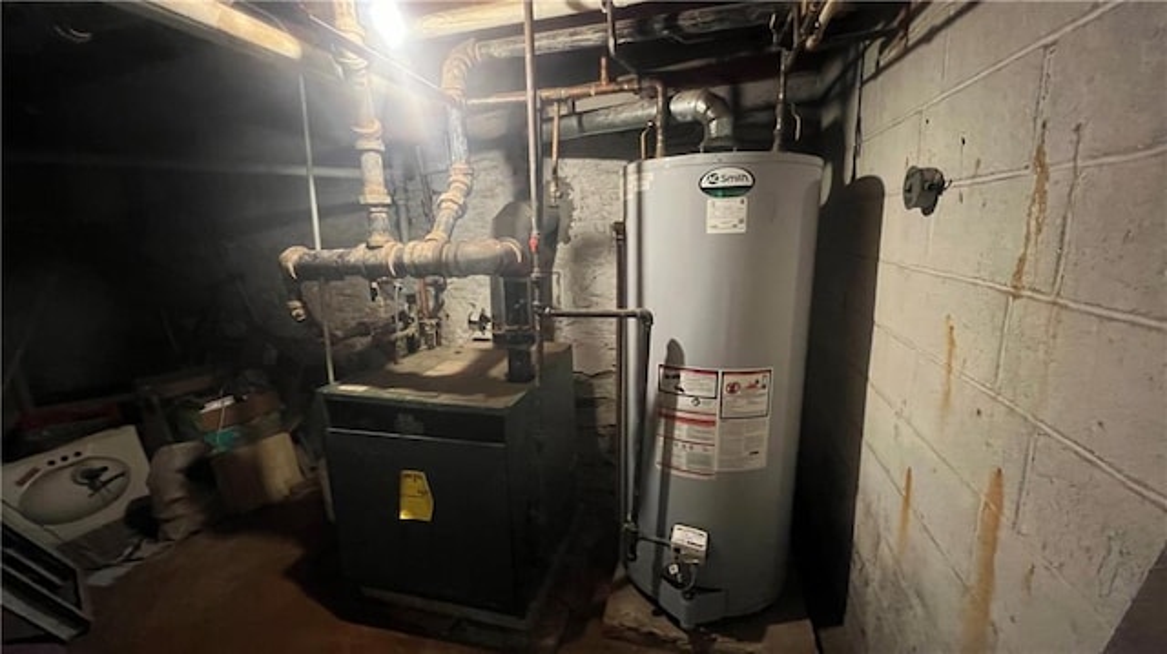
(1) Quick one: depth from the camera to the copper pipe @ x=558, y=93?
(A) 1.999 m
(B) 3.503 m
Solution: (A) 1.999 m
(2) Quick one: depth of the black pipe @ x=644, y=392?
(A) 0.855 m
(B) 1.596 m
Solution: (B) 1.596 m
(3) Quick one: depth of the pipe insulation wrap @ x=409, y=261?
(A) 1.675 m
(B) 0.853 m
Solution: (A) 1.675 m
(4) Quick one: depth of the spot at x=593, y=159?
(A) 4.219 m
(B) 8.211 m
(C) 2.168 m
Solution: (C) 2.168 m
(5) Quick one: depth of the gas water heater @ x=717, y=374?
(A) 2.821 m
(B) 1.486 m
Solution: (B) 1.486 m
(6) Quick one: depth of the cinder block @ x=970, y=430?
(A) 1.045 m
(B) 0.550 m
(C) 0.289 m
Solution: (A) 1.045 m
